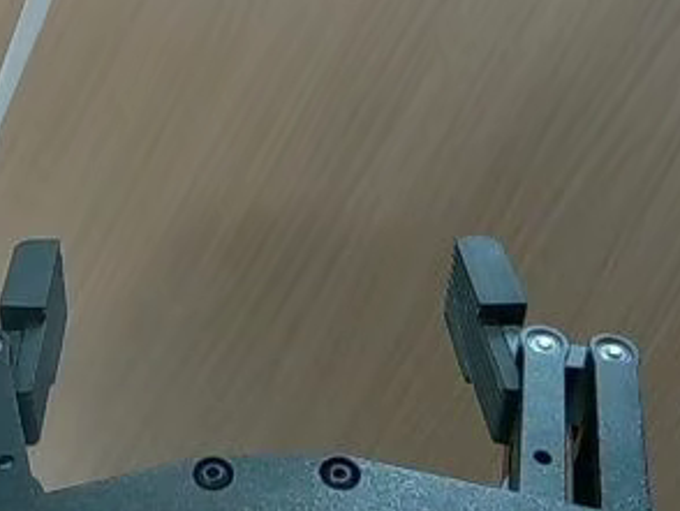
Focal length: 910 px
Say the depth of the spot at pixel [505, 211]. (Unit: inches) 16.8 in
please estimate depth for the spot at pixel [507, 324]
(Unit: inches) 6.5 in
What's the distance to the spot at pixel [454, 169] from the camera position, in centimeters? 43.6 cm
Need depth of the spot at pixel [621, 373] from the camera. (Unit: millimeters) 155 mm
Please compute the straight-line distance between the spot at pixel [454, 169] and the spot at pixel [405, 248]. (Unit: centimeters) 4.3 cm
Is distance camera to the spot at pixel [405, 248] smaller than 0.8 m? yes
